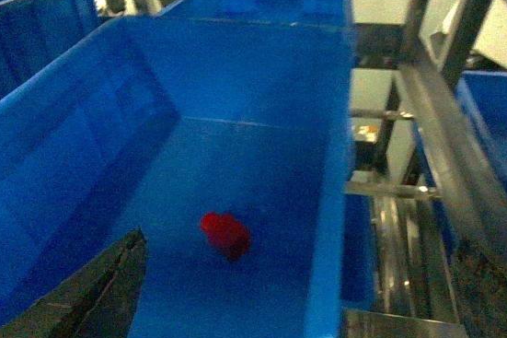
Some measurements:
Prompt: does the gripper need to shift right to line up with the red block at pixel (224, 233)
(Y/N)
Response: N

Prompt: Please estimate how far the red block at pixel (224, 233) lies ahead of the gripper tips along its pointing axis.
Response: 22.4 cm.

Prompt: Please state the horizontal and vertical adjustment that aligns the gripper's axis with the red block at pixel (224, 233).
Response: Left by 5.6 cm, down by 19.3 cm.

